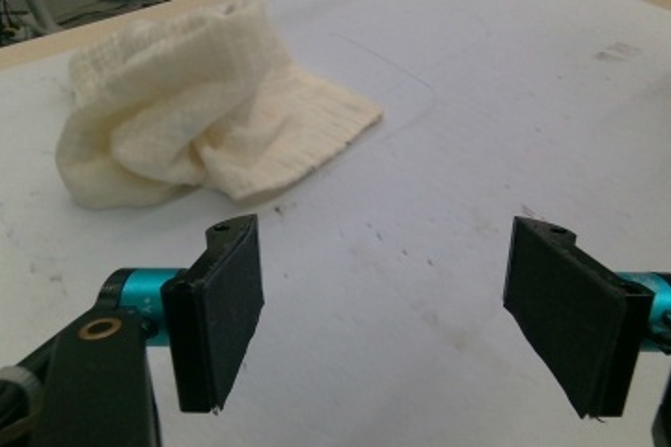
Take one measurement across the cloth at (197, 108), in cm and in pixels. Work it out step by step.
Actual size ≈ 18.3 cm
Edge pixels: (61, 139), (326, 80)
Apparent size = √((326 - 61)² + (139 - 80)²) = 271 px
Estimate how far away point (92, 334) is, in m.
0.064
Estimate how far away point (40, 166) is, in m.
0.243
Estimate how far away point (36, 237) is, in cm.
21.1
